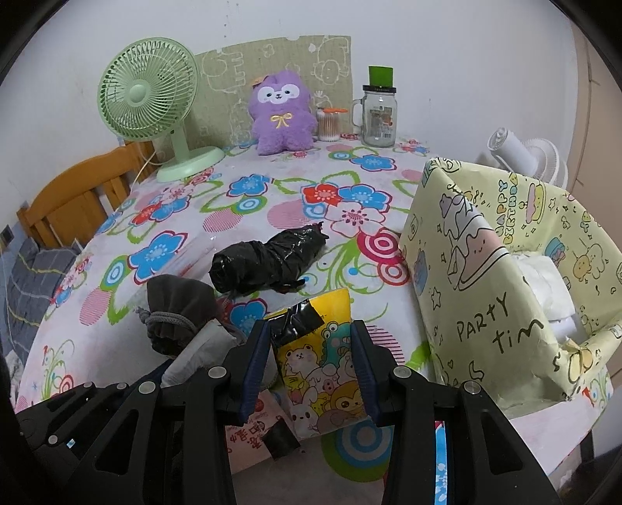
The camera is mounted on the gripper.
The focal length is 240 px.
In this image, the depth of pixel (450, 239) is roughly 0.112 m.
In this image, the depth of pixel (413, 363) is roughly 0.141 m.
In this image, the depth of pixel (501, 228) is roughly 0.162 m.
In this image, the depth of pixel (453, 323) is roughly 0.106 m.
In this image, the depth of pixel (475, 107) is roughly 0.479 m.
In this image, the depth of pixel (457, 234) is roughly 0.104 m.
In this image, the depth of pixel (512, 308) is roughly 0.063 m.
